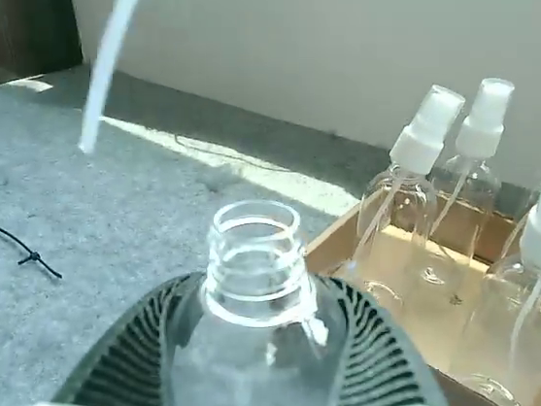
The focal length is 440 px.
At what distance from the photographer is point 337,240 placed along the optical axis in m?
0.300

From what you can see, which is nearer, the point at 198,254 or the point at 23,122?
the point at 198,254

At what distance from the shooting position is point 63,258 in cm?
32.4

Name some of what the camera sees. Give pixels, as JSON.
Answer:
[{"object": "open bottle", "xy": [253, 295]}]

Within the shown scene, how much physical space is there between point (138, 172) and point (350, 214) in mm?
228

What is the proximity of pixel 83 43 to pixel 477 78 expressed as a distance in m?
0.588

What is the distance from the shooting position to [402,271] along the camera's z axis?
273mm

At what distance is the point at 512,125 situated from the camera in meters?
0.405

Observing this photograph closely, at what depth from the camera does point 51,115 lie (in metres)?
0.545

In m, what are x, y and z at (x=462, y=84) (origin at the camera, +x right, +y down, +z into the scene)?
(0.183, -0.113, 0.413)

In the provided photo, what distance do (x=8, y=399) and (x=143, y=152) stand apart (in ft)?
0.931

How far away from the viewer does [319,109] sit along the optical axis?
51.3 cm

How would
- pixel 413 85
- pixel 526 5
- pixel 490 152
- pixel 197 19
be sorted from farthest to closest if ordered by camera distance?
pixel 197 19 > pixel 413 85 > pixel 526 5 > pixel 490 152

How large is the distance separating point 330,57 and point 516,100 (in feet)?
0.622

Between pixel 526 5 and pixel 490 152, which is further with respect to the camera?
pixel 526 5

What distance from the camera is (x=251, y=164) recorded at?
44.9cm

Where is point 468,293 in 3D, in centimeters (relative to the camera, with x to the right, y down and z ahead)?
(13.6, 6.2, 30.0)

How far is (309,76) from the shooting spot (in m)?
0.502
